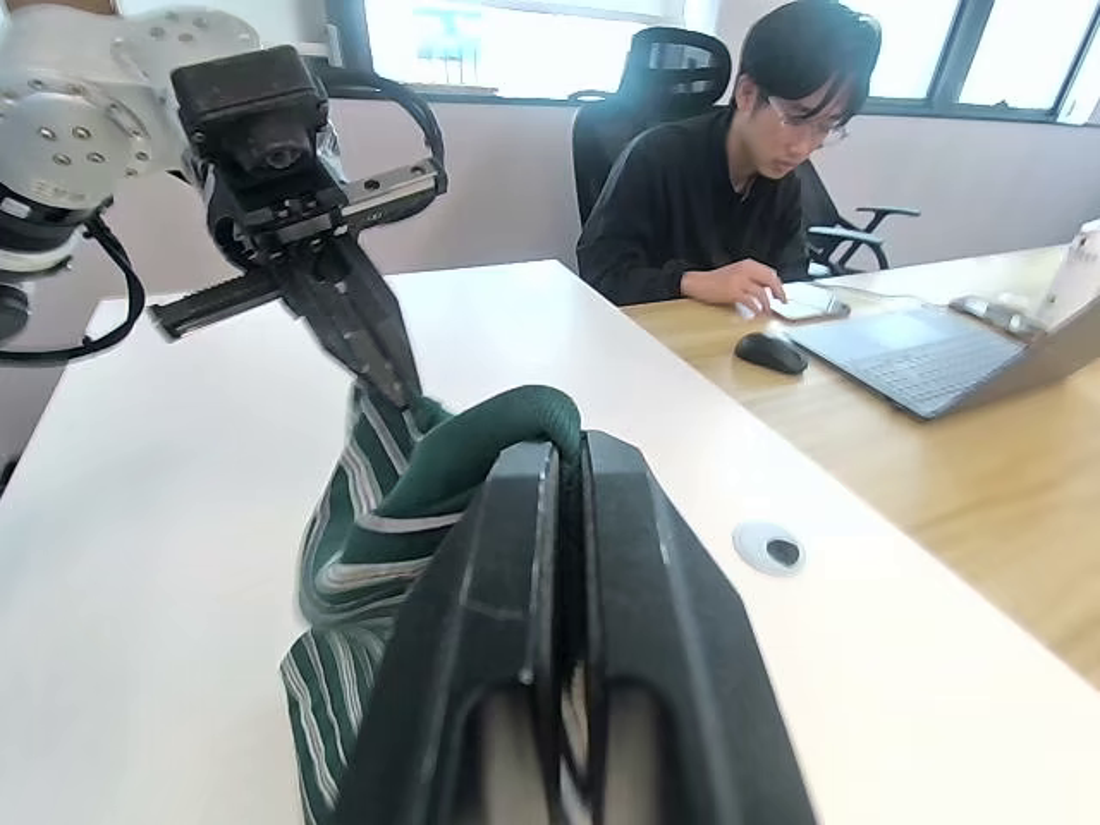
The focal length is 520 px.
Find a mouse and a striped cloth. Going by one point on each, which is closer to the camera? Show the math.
Mouse: at (765, 351), depth ~ 74.9 cm
Striped cloth: at (415, 464), depth ~ 11.3 cm
Compare the depths: 11.3 < 74.9
Closer to the camera: striped cloth
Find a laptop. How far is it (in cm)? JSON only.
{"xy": [930, 360], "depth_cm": 76.4}
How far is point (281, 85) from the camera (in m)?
0.171
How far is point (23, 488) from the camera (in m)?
0.470
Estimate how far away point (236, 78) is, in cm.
17.0
